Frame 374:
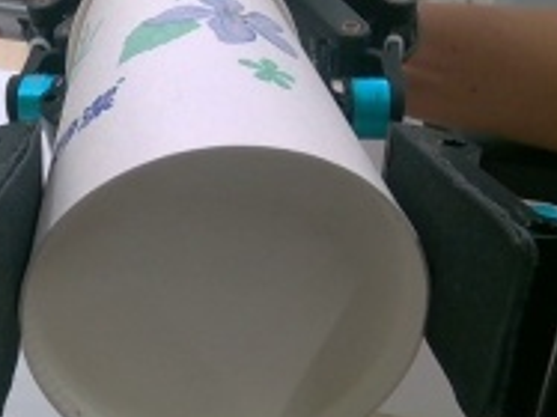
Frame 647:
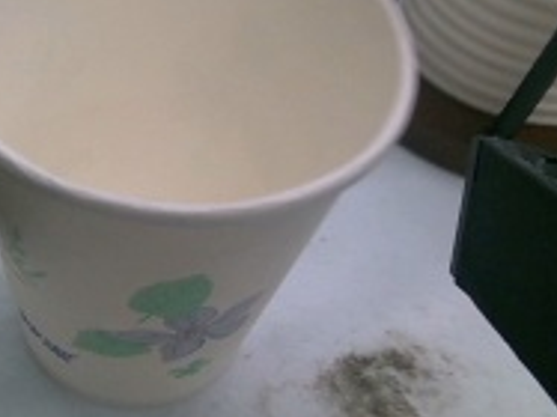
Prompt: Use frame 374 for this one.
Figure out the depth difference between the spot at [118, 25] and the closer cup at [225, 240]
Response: About 3.9 centimetres.

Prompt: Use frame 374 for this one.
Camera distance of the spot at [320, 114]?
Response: 8.6 centimetres or so.

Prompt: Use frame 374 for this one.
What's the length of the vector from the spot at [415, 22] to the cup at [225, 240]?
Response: 14.0 centimetres

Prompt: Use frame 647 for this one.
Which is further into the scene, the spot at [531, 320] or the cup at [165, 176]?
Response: I'd go with the cup at [165, 176].

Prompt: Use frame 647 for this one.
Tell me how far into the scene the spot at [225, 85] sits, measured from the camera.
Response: Its depth is about 11.8 centimetres.

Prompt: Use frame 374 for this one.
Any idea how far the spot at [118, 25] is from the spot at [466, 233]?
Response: About 7.0 centimetres apart.

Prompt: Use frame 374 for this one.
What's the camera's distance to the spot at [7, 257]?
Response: Roughly 7.6 centimetres from the viewpoint.

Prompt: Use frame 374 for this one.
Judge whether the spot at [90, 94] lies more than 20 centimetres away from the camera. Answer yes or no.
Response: no

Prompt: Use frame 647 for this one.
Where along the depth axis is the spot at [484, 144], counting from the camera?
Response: About 10.2 centimetres.

